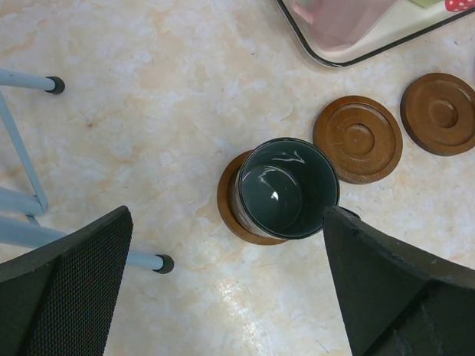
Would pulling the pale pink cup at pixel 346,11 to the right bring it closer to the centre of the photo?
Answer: no
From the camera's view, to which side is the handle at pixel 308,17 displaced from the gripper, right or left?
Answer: right
